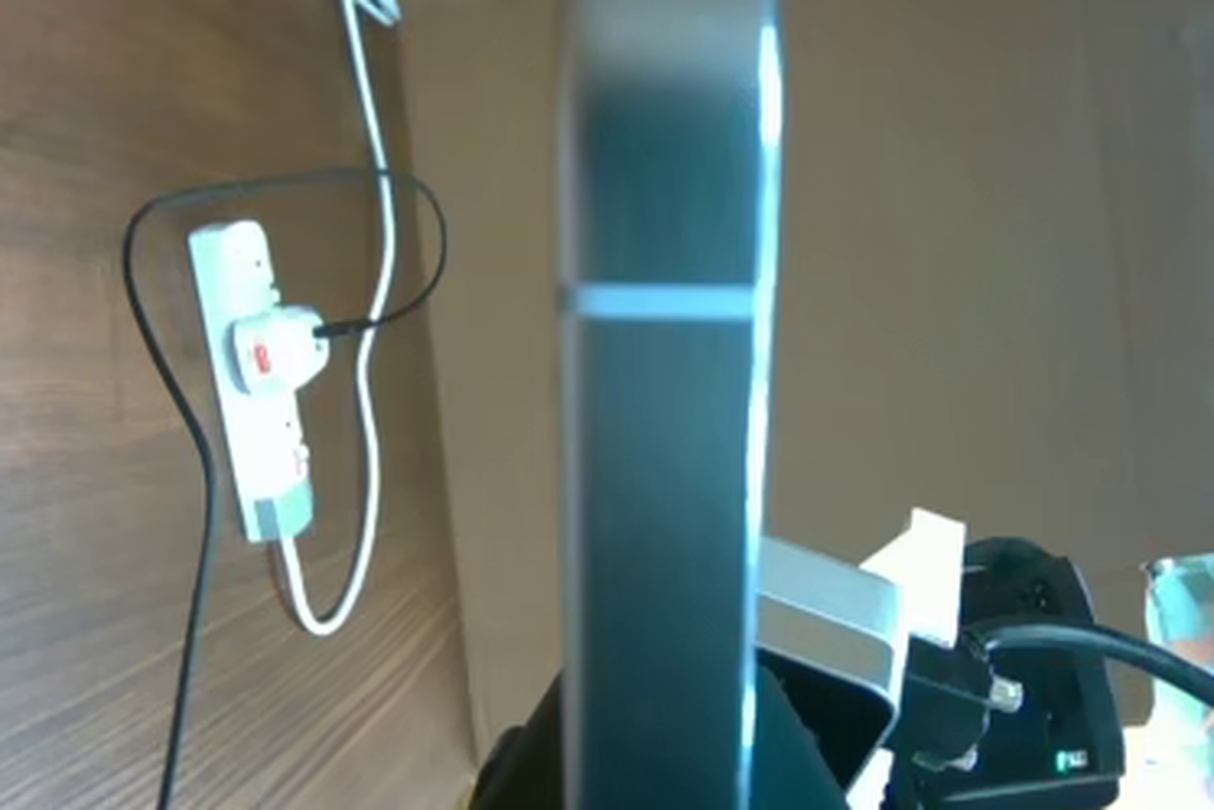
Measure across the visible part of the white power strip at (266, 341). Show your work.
Real size ≈ 20.4 cm
Endpoints: (244, 222), (302, 529)
Apparent size = √((302 - 244)² + (529 - 222)²) = 312 px
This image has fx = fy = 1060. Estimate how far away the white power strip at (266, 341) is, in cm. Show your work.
Depth = focal length × real size / apparent size = 1060 × 20.4 / 312 = 69.3 cm
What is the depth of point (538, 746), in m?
0.074
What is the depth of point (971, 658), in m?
0.177
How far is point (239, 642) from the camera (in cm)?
64.9
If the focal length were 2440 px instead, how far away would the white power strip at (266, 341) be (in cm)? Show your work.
Depth = focal length × real size / apparent size = 2440 × 20.4 / 312 = 159.5 cm
